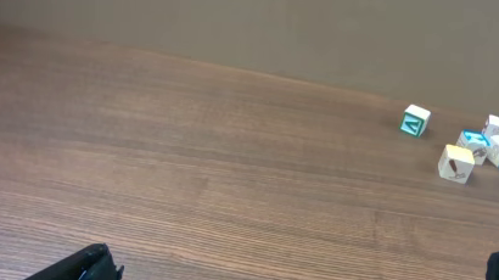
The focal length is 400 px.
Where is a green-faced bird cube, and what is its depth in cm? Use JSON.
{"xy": [418, 113], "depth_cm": 52.8}
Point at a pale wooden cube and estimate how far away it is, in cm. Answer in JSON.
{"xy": [455, 164], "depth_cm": 44.9}
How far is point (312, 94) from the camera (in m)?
0.590
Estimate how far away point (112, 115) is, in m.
0.444
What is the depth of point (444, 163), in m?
0.453
